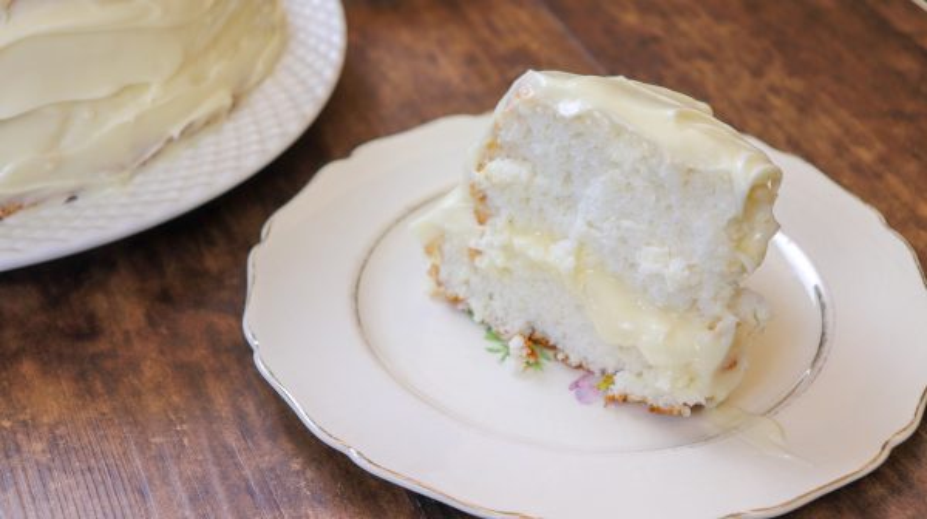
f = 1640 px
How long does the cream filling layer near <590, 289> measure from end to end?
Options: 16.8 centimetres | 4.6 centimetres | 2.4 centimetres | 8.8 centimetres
8.8 centimetres
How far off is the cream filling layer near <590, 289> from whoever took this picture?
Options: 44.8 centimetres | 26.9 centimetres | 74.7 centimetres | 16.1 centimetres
44.8 centimetres
